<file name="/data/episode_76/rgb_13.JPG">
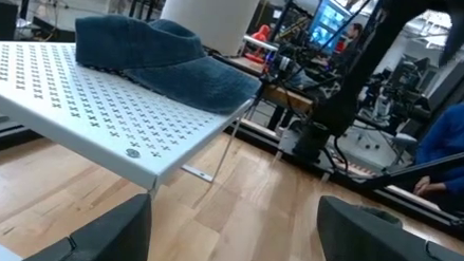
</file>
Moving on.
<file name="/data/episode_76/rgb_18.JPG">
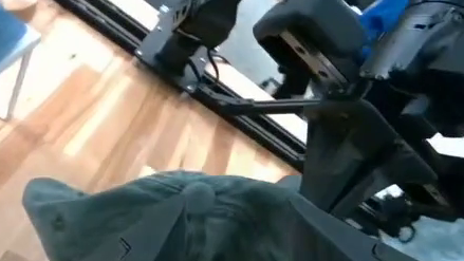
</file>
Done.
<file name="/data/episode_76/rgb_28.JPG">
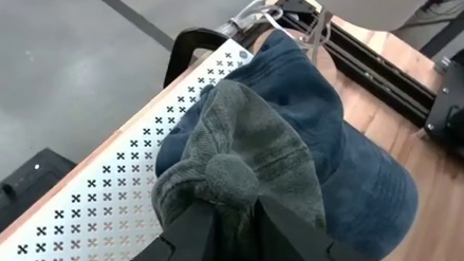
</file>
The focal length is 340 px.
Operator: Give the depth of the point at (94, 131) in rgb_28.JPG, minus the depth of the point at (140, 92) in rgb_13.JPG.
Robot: 99.6 centimeters
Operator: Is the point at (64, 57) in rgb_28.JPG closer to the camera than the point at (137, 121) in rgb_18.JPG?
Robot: no
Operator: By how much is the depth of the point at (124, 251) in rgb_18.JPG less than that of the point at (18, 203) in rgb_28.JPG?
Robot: 59.7 centimeters
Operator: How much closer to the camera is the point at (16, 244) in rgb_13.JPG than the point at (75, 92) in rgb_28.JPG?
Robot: 113.0 centimeters
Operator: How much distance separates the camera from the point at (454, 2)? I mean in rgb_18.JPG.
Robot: 22.6 centimeters
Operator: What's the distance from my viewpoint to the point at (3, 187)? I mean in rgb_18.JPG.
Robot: 36.1 centimeters
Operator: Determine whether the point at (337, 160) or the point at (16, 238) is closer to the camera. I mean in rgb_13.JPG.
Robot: the point at (16, 238)
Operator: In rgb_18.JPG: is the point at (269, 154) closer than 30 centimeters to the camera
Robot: no
